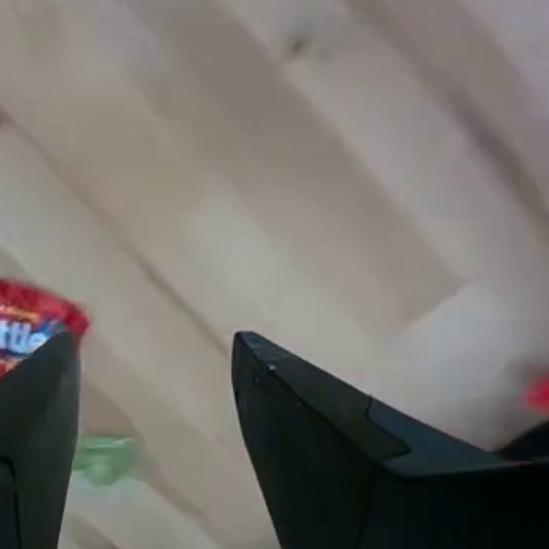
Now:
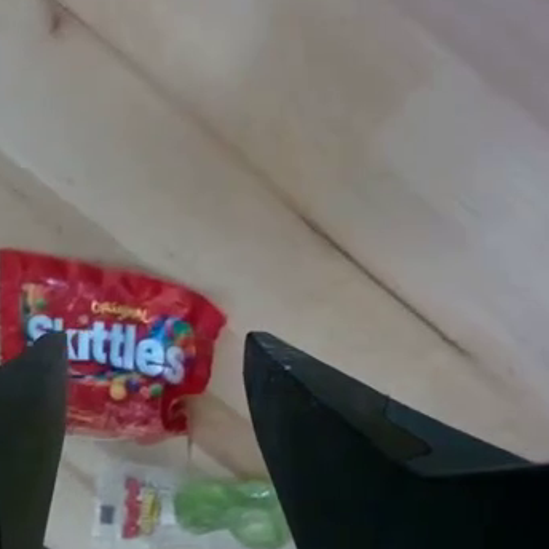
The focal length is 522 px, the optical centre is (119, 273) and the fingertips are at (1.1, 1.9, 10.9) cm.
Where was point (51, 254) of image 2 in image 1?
out of view
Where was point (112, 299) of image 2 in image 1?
[15, 304]
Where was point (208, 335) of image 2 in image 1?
[77, 333]
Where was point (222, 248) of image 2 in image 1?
[90, 276]
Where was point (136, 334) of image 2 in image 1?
[30, 329]
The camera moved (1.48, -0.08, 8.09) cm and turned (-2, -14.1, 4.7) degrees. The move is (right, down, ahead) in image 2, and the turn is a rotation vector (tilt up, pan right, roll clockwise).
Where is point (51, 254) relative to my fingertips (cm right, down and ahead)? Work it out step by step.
Match in image 1: out of view, so can't triangulate
Depth ≈ 16.7 cm
Right of the camera = (x - centre x) · depth / focal length = (51 - 119) · 16.7 / 522 = -2.2 cm
Down from the camera = (y - centre y) · depth / focal length = (254 - 273) · 16.7 / 522 = -0.6 cm
Offset = (right, down, depth) - fingertips = (-2.2, -0.6, 16.7) - (1.1, 1.9, 10.9) = (-3.3, -2.5, 5.8) cm
Between the fingers? no
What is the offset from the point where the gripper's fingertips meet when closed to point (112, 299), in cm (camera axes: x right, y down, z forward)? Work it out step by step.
Match in image 1: (15, 304)
Lens distortion: small
With the camera's turn undone = (15, 304) rotated by (2, 14.1, -4.7) degrees = (147, 288)
Disparity in x = 147 - 112 = 35 px
Pixels from centre = 147 - 119 = 28 px
Depth = (focal length · move right - pixels from centre · move ahead) / disparity = (522 · 1.48 - 28 · 8.09) / 35 = (772.56 - 226.52) / 35 = 546.04 / 35 = 15.6 cm
Right of the camera = (x - centre x) · depth / focal length = (112 - 119) · 15.6 / 522 = -0.2 cm
Down from the camera = (y - centre y) · depth / focal length = (299 - 273) · 15.6 / 522 = 0.8 cm
Offset = (right, down, depth) - fingertips = (-0.2, 0.8, 15.6) - (1.1, 1.9, 10.9) = (-1.3, -1.1, 4.7) cm
Between the fingers? no
